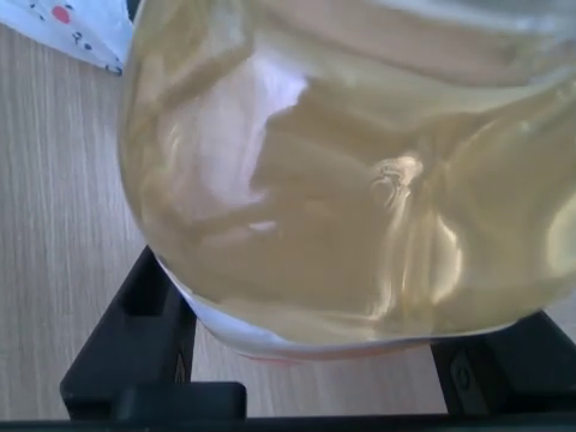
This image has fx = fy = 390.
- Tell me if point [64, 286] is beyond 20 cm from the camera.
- Yes.
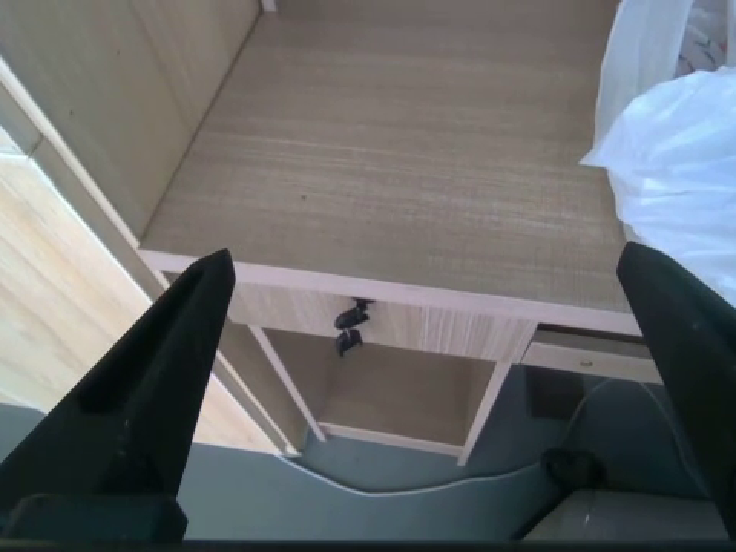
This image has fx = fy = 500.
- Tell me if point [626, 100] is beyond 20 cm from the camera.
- Yes.
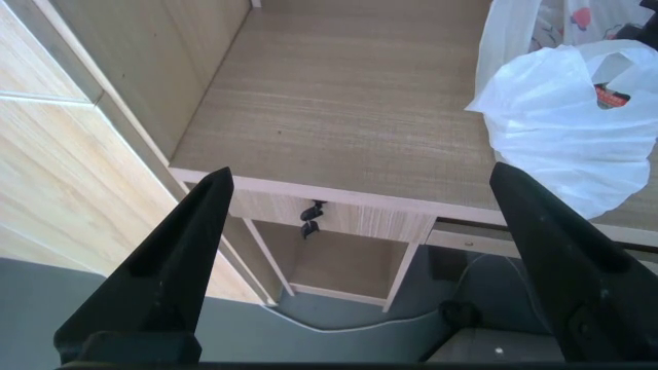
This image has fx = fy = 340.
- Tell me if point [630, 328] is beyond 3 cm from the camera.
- Yes.
